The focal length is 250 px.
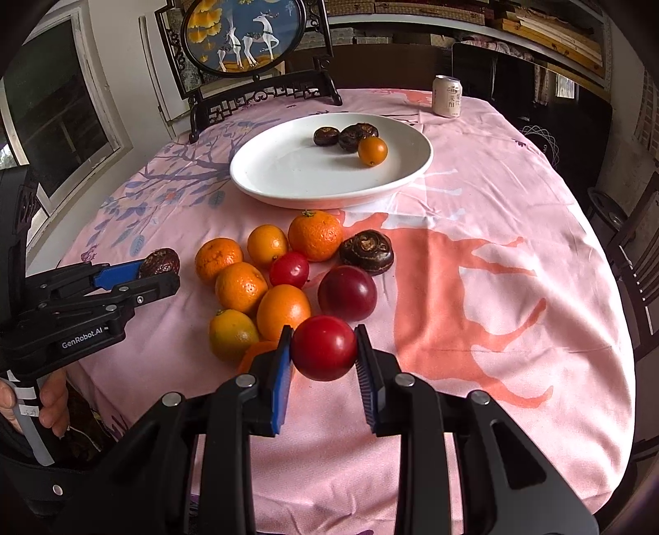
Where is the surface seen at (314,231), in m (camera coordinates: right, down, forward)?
(-0.009, -0.029, 0.195)

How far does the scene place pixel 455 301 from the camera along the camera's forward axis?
0.560ft

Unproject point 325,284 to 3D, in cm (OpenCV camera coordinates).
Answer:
(0.0, 1.0, 16.6)

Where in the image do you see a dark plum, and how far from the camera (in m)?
(347, 292), 0.158 m

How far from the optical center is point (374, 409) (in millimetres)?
70

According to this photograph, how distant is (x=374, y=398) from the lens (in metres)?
0.07

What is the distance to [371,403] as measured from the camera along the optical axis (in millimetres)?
72

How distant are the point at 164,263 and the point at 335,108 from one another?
1.655 feet

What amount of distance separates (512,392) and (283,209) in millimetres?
265

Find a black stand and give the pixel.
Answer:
[243,37]

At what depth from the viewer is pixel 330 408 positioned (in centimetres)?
13.7

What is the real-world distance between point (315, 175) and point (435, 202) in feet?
0.47

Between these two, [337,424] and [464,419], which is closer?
[464,419]

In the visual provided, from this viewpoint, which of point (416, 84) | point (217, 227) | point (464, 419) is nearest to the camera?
point (464, 419)

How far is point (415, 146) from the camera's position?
0.28 metres

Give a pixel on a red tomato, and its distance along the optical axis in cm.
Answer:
(324, 348), 9.8 cm

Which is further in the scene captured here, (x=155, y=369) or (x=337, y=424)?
(x=155, y=369)

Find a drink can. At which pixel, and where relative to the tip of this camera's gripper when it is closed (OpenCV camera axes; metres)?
(447, 97), offset (0.245, -0.384, 0.253)

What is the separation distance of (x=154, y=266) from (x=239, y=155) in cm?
21.2

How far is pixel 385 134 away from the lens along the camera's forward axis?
33.0 centimetres

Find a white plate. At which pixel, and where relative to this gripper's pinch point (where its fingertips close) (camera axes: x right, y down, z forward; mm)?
(271,172), offset (-73, -163, 182)

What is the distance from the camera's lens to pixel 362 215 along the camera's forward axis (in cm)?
24.0
